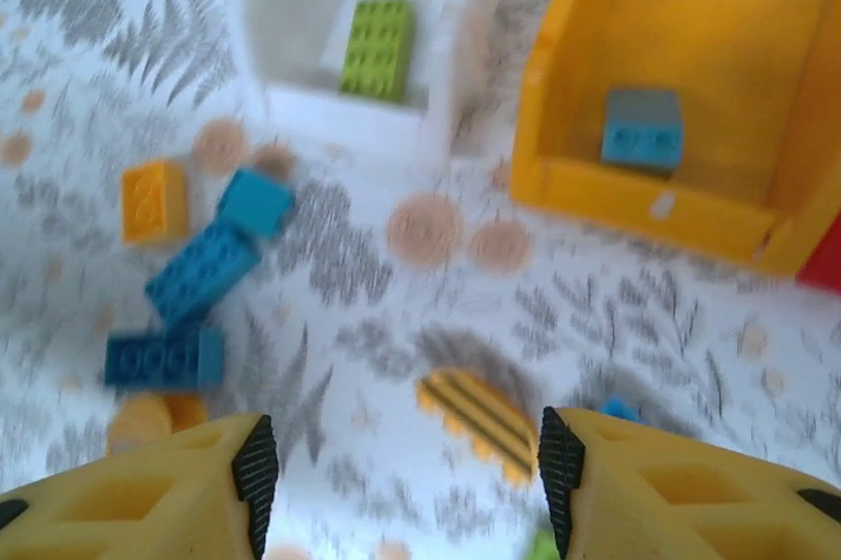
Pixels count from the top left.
To have my jaws aim straight at the blue lego located at x=645, y=126, which way in my camera view: up or down?
=> up
Give the along-axis distance from the fingertip plane to the blue lego located at x=645, y=126. Measure in m. Number only.
=> 0.158
What distance lies between the lime brick located at x=381, y=36 and the tips of the gripper in m? Number only.
=> 0.251
from the fingertips, is the blue brick located at x=219, y=257 under 0.3m away
=> yep
Find the left/right offset of the blue lego located at x=645, y=126 relative to the tips of the gripper. Measure in m. Number only. Count right as positive.
=> 0.104
